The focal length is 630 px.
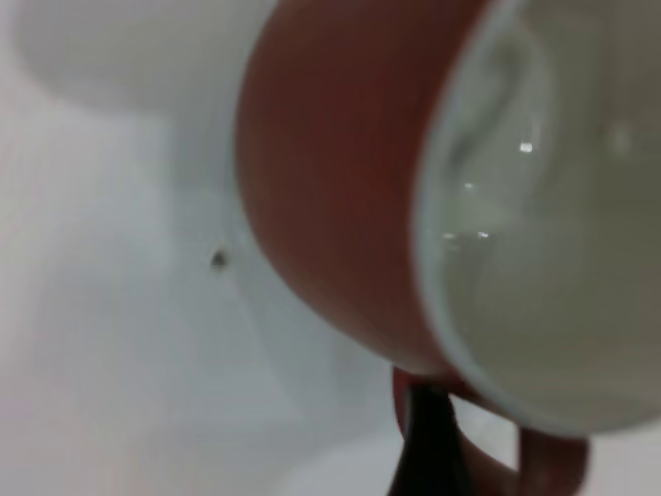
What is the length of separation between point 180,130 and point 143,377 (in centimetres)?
7.0

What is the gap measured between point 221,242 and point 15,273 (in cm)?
5.2

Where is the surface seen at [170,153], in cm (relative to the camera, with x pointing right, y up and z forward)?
(-4.1, 2.4, 16.3)

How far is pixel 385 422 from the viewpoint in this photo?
21.3 centimetres

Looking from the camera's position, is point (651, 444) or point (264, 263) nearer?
point (264, 263)

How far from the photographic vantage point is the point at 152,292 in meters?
0.173

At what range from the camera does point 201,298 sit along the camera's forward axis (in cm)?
17.8

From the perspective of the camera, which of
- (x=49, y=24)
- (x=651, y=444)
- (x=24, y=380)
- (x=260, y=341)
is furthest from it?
(x=651, y=444)

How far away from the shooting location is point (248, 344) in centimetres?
18.7

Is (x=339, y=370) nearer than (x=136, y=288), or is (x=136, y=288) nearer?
(x=136, y=288)

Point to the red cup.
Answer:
(332, 198)

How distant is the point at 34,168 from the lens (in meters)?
0.152

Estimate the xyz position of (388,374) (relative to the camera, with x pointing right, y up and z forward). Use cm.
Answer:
(1.9, -4.2, 20.7)

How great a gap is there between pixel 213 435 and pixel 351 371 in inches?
1.84

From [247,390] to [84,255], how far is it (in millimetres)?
63

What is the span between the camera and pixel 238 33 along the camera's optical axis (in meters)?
0.161

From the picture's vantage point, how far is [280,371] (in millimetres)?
193

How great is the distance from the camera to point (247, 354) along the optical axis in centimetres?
18.8
